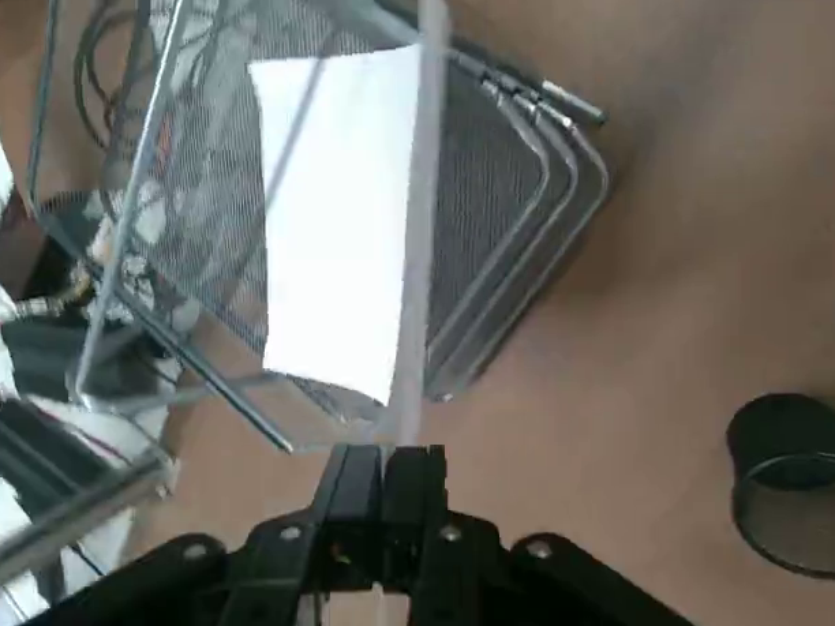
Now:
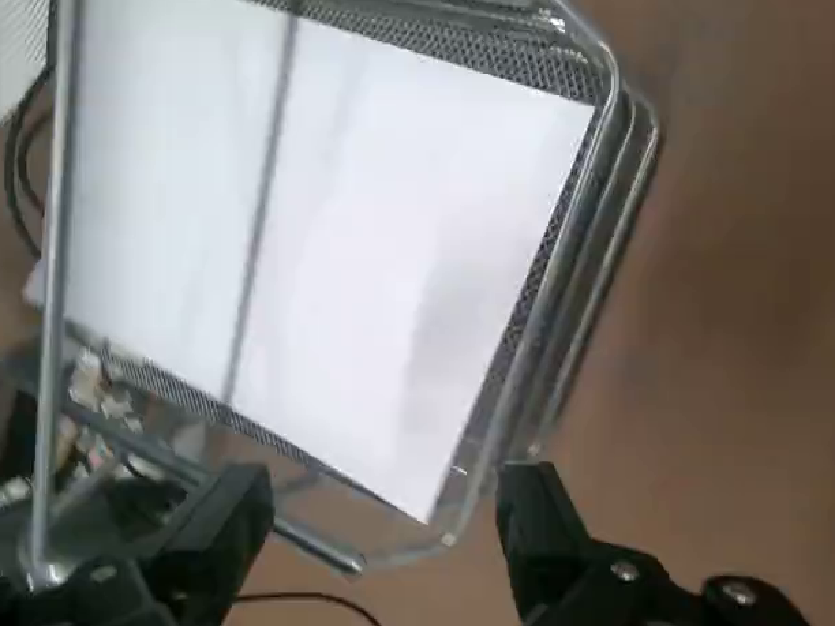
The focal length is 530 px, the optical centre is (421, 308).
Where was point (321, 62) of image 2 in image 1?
[345, 81]
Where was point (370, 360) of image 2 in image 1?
[331, 311]
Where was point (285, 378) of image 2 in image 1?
[269, 303]
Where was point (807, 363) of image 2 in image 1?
[666, 392]
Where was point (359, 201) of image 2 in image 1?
[349, 195]
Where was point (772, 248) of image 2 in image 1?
[670, 301]
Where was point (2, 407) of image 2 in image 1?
[37, 240]
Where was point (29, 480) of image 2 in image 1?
[48, 303]
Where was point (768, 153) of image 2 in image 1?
[690, 227]
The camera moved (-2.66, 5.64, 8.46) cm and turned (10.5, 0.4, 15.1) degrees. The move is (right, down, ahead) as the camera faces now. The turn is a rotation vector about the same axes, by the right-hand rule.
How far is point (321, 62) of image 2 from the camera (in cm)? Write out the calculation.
In image 1: (345, 81)
Lens distortion: small
With the camera's turn undone = (345, 81) rotated by (-10.5, -0.4, -15.1) degrees = (304, 213)
Parallax in y = 213 - 62 = 151 px
Pixels from centre = 213 - 308 = -95 px
Depth = (focal length · move down - pixels from centre · move ahead) / parallax = (530 · 5.64 - (-95) · 8.46) / 151 = (2989.2 - (-803.7)) / 151 = 3792.9 / 151 = 25.1 cm
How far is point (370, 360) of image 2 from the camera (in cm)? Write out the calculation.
In image 1: (331, 311)
Lens distortion: small
With the camera's turn undone = (331, 311) rotated by (-10.5, -0.4, -15.1) degrees = (342, 433)
Parallax in y = 433 - 360 = 73 px
Pixels from centre = 433 - 308 = 125 px
Depth = (focal length · move down - pixels from centre · move ahead) / parallax = (530 · 5.64 - 125 · 8.46) / 73 = (2989.2 - 1057.5) / 73 = 1931.7 / 73 = 26.5 cm
